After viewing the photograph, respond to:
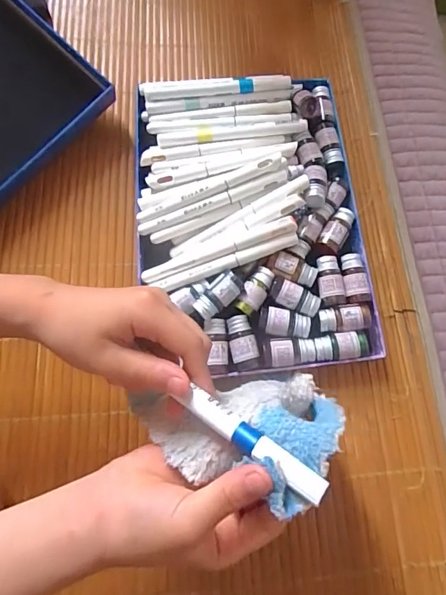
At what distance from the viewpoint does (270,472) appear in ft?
0.71

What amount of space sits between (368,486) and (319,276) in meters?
0.16

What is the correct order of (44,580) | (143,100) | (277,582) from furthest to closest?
(143,100) → (277,582) → (44,580)

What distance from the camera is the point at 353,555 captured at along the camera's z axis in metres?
0.35

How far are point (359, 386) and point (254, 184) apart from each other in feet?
0.62

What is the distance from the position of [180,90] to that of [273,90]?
9.0 centimetres

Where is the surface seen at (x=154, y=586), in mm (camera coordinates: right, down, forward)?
(-45, 194, 346)

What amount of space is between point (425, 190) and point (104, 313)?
330 millimetres

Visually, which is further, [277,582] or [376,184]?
[376,184]

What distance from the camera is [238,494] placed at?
22.1 cm

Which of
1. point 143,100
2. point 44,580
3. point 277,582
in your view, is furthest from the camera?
point 143,100

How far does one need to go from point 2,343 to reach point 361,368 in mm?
294

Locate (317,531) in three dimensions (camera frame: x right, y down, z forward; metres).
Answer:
(0.072, 0.167, 0.350)

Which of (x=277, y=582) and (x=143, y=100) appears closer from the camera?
(x=277, y=582)

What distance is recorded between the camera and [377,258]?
1.259ft

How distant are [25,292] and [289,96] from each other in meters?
0.29

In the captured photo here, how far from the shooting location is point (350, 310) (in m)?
0.35

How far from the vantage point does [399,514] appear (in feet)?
1.14

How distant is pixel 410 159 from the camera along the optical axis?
406 millimetres

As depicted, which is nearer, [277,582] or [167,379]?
[167,379]

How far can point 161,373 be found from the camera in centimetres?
24.1

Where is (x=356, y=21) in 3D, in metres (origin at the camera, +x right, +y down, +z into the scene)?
(0.158, -0.327, 0.446)

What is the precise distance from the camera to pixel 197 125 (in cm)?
38.0
